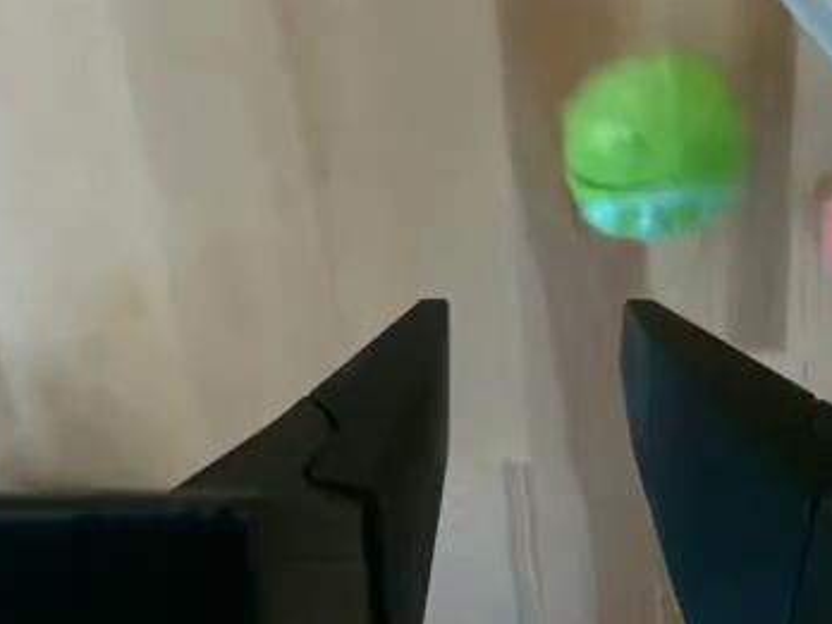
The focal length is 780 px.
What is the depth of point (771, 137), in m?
0.238
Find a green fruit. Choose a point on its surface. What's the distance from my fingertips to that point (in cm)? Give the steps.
Where the fingertips would meet: pixel (551, 341), depth ~ 11.0 cm
Green fruit: pixel (651, 147), depth ~ 20.4 cm
Ahead = object depth - fingertip depth = 20.4 - 11.0 = 9.4 cm
Right of the fingertips ~ 3.5 cm
Down from the fingertips ~ -3.5 cm
Straight-line distance = sqrt(ahead**2 + right**2 + down**2) = sqrt(9.4**2 + 3.5**2 + (-3.5)**2) = 10.6 cm
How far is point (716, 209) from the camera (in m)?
0.218
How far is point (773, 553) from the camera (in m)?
0.065
